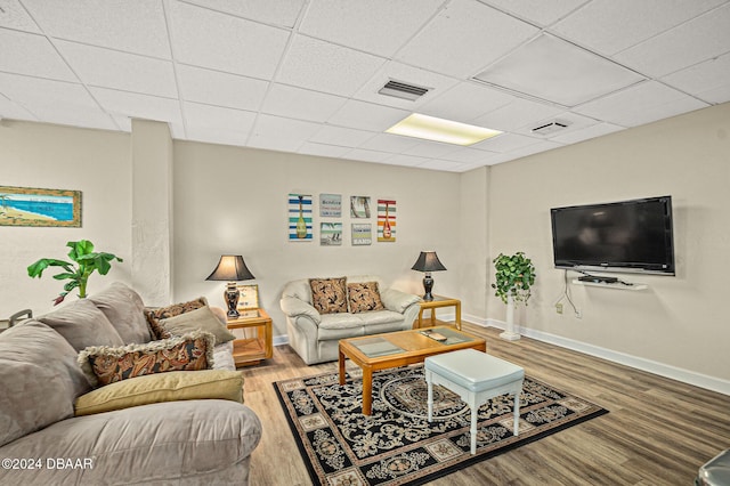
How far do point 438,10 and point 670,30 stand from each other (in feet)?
4.74

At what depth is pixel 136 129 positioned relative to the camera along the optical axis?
3.47 meters

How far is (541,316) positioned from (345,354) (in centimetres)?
313

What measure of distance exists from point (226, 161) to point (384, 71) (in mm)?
2708

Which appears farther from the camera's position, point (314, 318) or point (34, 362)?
point (314, 318)

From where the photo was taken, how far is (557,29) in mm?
1999

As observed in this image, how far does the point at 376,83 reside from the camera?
2668 millimetres

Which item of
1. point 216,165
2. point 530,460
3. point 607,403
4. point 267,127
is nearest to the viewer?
point 530,460

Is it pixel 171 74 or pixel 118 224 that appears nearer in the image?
pixel 171 74

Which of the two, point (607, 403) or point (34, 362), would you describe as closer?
point (34, 362)

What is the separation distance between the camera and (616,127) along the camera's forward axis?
145 inches

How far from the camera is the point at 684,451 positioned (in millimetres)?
2244

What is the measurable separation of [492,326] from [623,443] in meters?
3.15

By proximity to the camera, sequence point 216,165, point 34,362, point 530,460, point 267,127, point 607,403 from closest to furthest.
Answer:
1. point 34,362
2. point 530,460
3. point 607,403
4. point 267,127
5. point 216,165

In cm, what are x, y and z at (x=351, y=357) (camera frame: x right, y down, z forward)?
(-12, 102, 295)

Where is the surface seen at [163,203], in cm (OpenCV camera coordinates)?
(-219, -43, 361)

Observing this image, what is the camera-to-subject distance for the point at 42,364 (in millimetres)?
1316

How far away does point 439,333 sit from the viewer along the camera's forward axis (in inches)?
137

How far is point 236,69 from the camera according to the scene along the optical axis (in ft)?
7.98

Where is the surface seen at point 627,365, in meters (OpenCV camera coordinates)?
(2.98, 1.39, 3.77)

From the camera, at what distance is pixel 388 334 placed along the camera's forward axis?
3506mm

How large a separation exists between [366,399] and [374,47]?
259 centimetres

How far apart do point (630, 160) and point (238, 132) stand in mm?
4474
